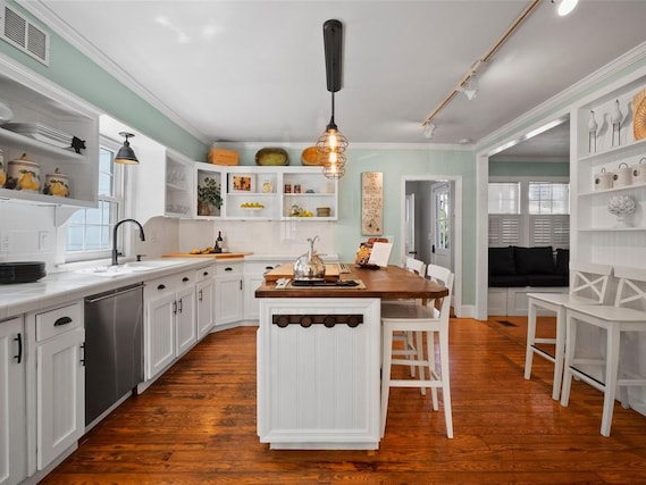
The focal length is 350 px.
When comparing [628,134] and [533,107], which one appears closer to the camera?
[628,134]

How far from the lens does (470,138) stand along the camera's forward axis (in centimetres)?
492

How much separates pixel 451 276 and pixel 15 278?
254cm

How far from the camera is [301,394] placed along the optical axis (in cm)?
195

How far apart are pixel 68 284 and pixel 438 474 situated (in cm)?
226

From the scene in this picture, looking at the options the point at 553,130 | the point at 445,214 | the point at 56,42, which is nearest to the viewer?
the point at 56,42

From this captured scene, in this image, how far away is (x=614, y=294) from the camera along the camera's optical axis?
2.79 meters

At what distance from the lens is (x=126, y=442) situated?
6.91 ft

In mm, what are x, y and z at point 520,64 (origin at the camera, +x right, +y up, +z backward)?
(1569, 1416, -2797)

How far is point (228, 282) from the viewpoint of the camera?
4471 millimetres

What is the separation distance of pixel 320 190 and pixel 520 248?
332cm

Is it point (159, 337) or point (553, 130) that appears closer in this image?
point (159, 337)

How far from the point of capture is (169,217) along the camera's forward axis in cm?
409

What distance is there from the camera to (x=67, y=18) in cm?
226

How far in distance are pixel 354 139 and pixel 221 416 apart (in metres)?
3.89

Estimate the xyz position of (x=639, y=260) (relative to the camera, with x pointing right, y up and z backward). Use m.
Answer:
(2.31, -0.13, -2.56)

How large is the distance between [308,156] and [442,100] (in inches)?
80.9

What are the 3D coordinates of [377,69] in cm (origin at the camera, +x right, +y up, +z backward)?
(45, 143, -292)

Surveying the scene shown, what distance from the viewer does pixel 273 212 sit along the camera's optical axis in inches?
208

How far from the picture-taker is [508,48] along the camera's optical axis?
257cm

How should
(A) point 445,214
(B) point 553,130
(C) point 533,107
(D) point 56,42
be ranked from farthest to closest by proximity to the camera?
(A) point 445,214
(B) point 553,130
(C) point 533,107
(D) point 56,42

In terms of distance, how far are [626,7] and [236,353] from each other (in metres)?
4.01

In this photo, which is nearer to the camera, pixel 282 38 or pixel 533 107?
pixel 282 38
